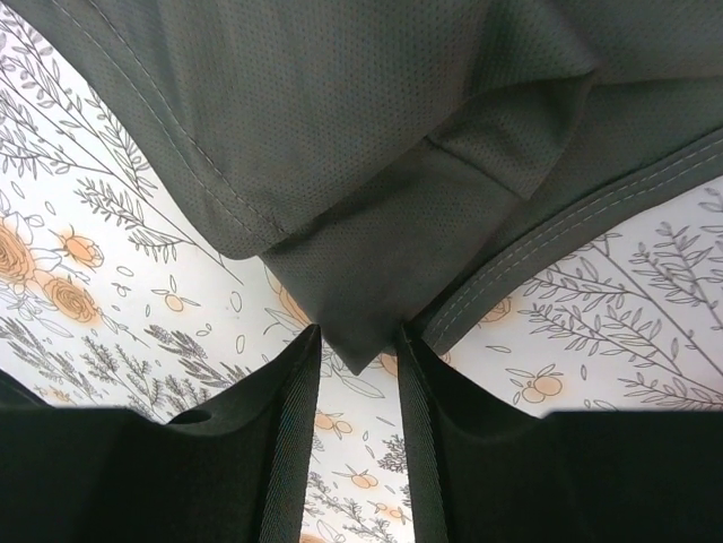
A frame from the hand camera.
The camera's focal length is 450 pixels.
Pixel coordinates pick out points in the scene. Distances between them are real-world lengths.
The distance separating the spot at (442, 132) and the spot at (159, 198) is roughly 11.2 cm.
The camera sees the spot at (582, 387) at a depth of 16.2 cm.
Of the spot at (84, 466) and the spot at (442, 132), the one sitting further away is the spot at (442, 132).
The spot at (469, 472) and the spot at (96, 209) sit about 18.5 cm from each other.
The depth of the spot at (469, 472) is 5.1 cm.
The spot at (159, 198) has a depth from the camera of 16.8 cm.
